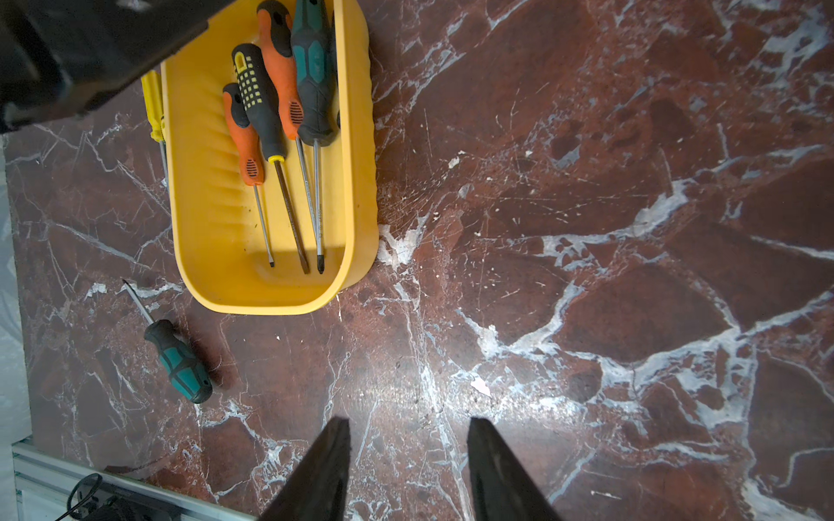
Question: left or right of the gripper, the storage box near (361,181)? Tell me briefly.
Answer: Confirmed: left.

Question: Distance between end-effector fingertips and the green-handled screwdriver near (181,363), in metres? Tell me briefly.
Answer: I'd put it at 0.317 m.

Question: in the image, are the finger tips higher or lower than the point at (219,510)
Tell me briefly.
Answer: In the image, the finger tips appear higher than the point at (219,510).

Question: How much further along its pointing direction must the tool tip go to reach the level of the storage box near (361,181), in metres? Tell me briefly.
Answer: Roughly 0.136 m ahead of the tips.

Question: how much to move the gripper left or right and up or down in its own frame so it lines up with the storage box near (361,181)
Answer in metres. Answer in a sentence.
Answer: It's 0.032 m to the left and 0.045 m up in the gripper's frame.

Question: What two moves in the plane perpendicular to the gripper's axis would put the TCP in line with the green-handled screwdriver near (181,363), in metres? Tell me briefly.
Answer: Shift 0.235 m to the left and 0.136 m down.

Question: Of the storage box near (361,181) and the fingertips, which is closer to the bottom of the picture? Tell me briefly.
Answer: The fingertips are nearer the bottom of the picture than the storage box near (361,181).

